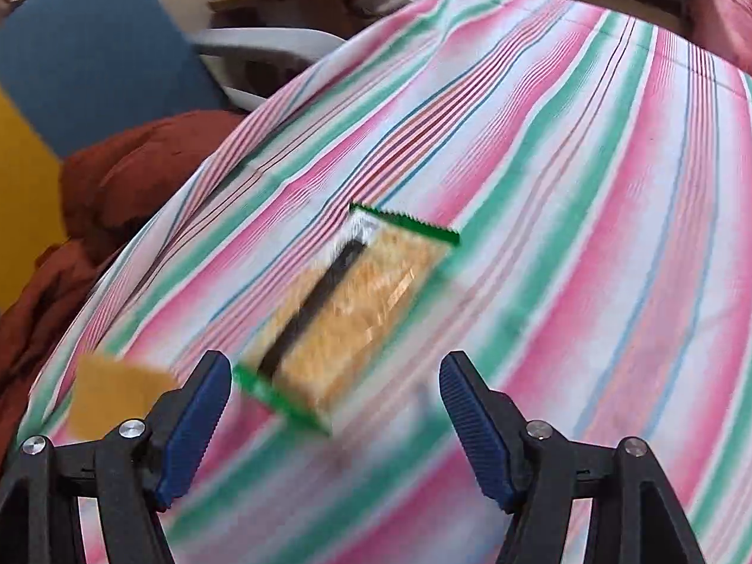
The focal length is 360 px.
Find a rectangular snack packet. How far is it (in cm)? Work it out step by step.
Position in the image: (334, 319)
Opposite edges: (274, 408), (407, 215)
Apparent size = sqrt((407 - 274)^2 + (408 - 215)^2) = 234 px
Physical size ≈ 11.0 cm
Depth = focal length * physical size / apparent size = 360 * 11.0 / 234 = 16.9 cm
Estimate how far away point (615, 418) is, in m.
0.102
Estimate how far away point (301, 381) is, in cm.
14.7
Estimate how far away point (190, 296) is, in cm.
21.9
